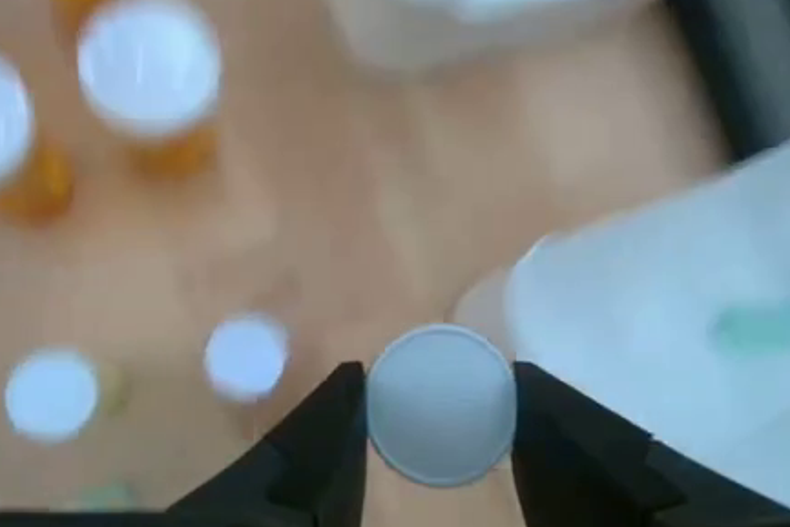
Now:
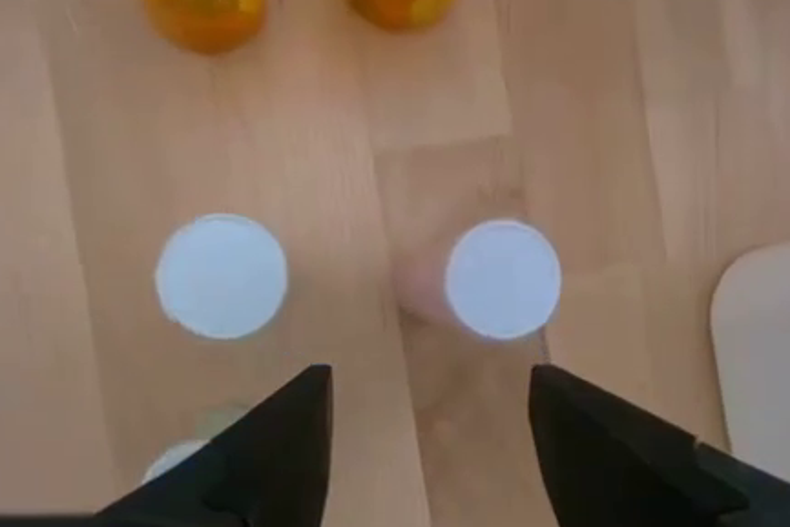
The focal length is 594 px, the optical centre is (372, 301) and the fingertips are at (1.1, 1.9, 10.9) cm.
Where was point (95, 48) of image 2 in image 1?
out of view
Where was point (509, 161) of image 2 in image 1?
[281, 254]
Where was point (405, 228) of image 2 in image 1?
[211, 320]
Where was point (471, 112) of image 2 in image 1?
[245, 225]
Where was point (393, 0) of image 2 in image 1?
[167, 160]
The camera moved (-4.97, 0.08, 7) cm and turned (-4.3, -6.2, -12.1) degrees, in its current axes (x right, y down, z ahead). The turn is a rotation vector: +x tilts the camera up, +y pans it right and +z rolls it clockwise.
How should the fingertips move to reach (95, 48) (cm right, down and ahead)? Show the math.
In image 1: out of view, so can't triangulate
Depth ≈ 17.4 cm
Right of the camera = (x - centre x) · depth / focal length = (95 - 372) · 17.4 / 594 = -8.1 cm
Down from the camera = (y - centre y) · depth / focal length = (48 - 301) · 17.4 / 594 = -7.4 cm
Offset = (right, down, depth) - fingertips = (-8.1, -7.4, 17.4) - (1.1, 1.9, 10.9) = (-9.2, -9.3, 6.5) cm
Would the fingertips close on that exact spot? no
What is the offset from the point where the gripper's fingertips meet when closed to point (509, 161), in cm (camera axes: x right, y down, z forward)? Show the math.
In image 1: (281, 254)
Lens distortion: small
With the camera's turn undone = (281, 254) rotated by (4.3, 6.2, 12.1) degrees = (361, 198)
Shift in x = 361 - 509 = -148 px
Pixels from centre = 361 - 372 = -11 px
Depth = (focal length · move right - pixels from centre · move ahead) / shift = (594 · (-4.97) - (-11) · 7) / (-148) = (-2952.18 - (-77)) / (-148) = -2875.18 / (-148) = 19.4 cm
Right of the camera = (x - centre x) · depth / focal length = (509 - 372) · 19.4 / 594 = 4.5 cm
Down from the camera = (y - centre y) · depth / focal length = (161 - 301) · 19.4 / 594 = -4.6 cm
Offset = (right, down, depth) - fingertips = (4.5, -4.6, 19.4) - (1.1, 1.9, 10.9) = (3.4, -6.5, 8.5) cm
Would the fingertips close on that exact spot? no
